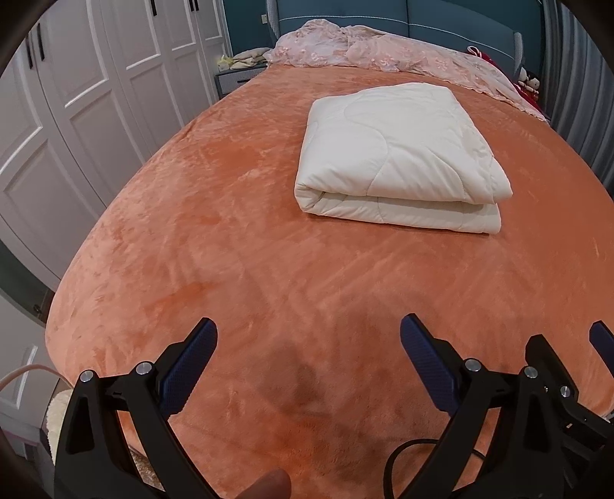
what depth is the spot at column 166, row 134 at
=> It's about 1077 mm away.
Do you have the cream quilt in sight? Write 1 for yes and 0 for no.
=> 1
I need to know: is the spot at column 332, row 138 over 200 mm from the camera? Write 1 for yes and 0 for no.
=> 1
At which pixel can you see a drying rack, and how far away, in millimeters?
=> I can't spot any drying rack.
